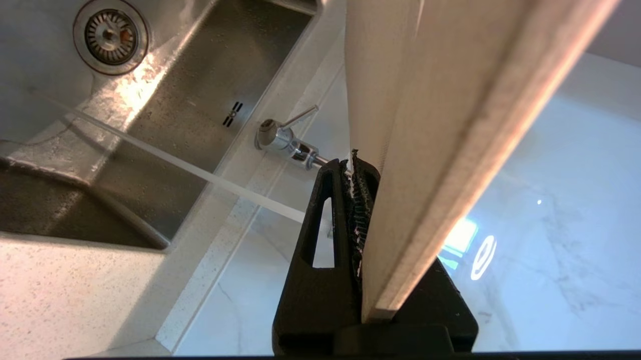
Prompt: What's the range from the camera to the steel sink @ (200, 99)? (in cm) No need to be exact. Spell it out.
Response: Fifty-eight centimetres.

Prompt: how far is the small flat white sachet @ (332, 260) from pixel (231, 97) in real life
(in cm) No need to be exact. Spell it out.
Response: Not in the image.

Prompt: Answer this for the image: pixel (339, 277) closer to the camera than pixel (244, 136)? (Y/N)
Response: Y.

